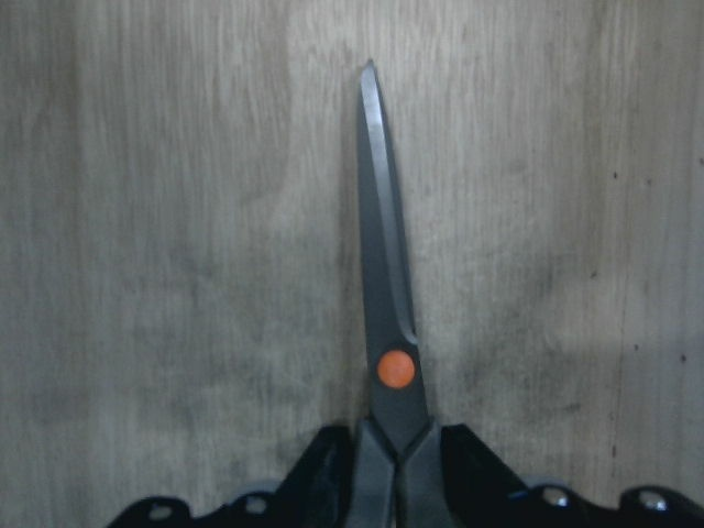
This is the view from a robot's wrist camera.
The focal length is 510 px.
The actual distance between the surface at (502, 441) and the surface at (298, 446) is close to 62 mm.
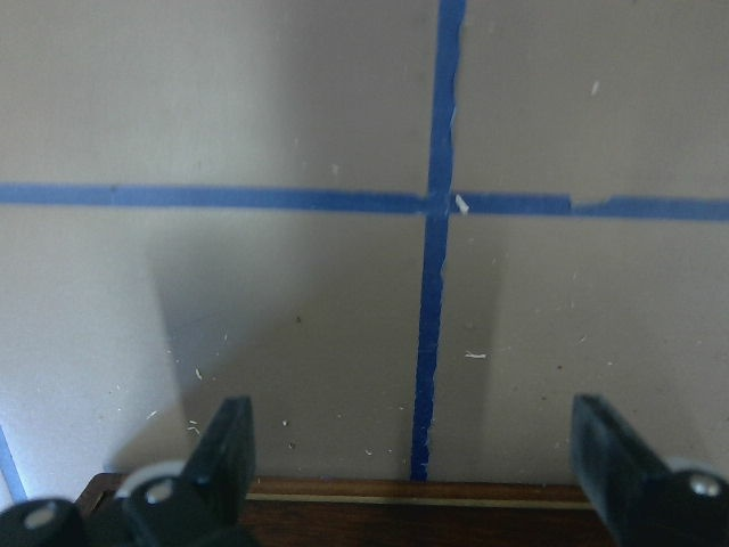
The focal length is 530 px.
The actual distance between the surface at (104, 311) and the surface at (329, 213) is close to 122 mm.
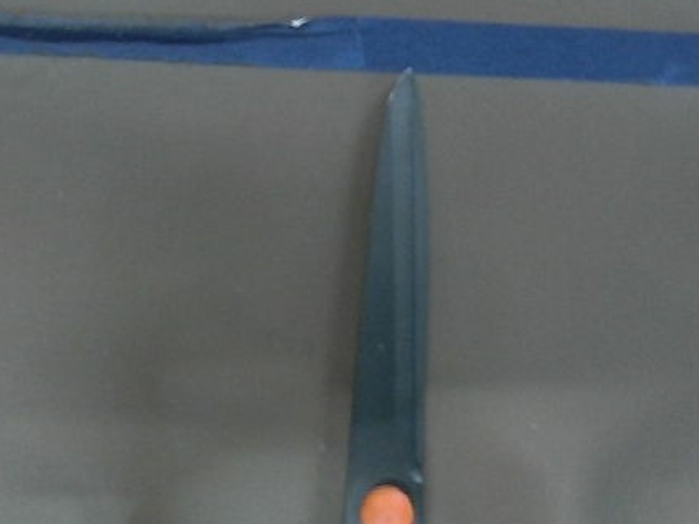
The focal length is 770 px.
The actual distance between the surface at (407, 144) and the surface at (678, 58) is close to 56 mm.
